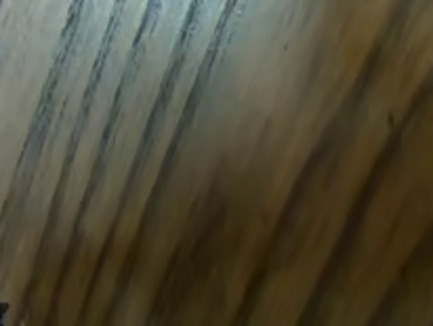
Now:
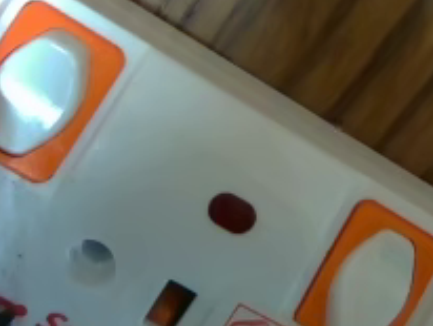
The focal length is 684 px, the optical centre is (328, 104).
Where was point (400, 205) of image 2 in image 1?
out of view
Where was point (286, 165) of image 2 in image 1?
out of view
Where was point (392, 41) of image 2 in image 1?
out of view
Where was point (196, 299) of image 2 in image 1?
out of view
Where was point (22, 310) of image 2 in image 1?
out of view
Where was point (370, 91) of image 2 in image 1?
out of view
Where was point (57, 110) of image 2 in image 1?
out of view
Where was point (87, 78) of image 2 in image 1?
out of view
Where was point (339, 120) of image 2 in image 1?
out of view
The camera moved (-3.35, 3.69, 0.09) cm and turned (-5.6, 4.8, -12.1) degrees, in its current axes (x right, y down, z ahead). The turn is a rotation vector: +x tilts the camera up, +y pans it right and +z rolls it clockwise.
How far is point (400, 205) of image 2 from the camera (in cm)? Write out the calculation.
Match in image 1: out of view, so can't triangulate
Estimated depth: about 10.3 cm
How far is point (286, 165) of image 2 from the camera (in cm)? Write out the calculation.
Match in image 1: out of view, so can't triangulate
Estimated depth: about 10.0 cm
